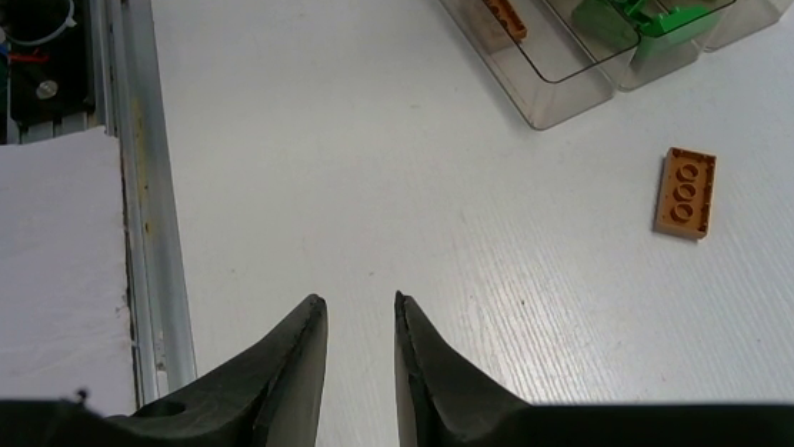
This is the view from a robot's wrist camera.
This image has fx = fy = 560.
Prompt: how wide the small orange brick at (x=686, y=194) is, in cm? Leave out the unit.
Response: 3.6

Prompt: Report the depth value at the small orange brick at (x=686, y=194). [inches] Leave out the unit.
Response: 15.6

